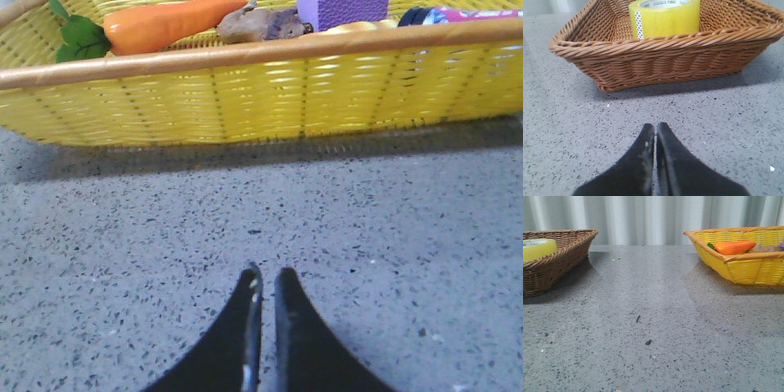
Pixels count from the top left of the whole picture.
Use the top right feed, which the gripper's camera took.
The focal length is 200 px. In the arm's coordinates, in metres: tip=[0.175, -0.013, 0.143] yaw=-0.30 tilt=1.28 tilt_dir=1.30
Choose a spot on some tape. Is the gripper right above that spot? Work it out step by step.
Tape: at (663, 18)
Going straight down, the gripper lands at: (655, 184)
Gap right in the picture: about 0.015 m
Gap up in the picture: about 0.203 m
Picture right, in the arm's axes = (cos(yaw), sin(yaw)) = (cos(-0.30), sin(-0.30)) = (0.955, -0.296)
Picture up, in the arm's axes = (-sin(yaw), cos(yaw)) = (0.296, 0.955)
Move = gap right * picture right + gap up * picture up = 0.015 * (0.955, -0.296) + 0.203 * (0.296, 0.955) = (0.074, 0.189) m
Goal = tip + move = (0.175, -0.013) + (0.074, 0.189) = (0.249, 0.176) m
Distance to move = sqrt(0.074^2 + 0.189^2) = 0.203 m
Lined up (within 0.02 m)? 0.203 >= 0.02, so no
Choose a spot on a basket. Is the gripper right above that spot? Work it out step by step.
Basket: at (666, 61)
Going straight down, the gripper lands at: (655, 184)
Gap right in the picture: about 0.013 m
Gap up in the picture: about 0.103 m
Picture right, in the arm's axes = (cos(yaw), sin(yaw)) = (cos(-0.30), sin(-0.30)) = (0.955, -0.296)
Picture up, in the arm's axes = (-sin(yaw), cos(yaw)) = (0.296, 0.955)
Move = gap right * picture right + gap up * picture up = 0.013 * (0.955, -0.296) + 0.103 * (0.296, 0.955) = (0.043, 0.095) m
Goal = tip + move = (0.175, -0.013) + (0.043, 0.095) = (0.218, 0.082) m
Distance to move = sqrt(0.043^2 + 0.095^2) = 0.104 m
Lined up (within 0.02 m)? 0.104 >= 0.02, so no
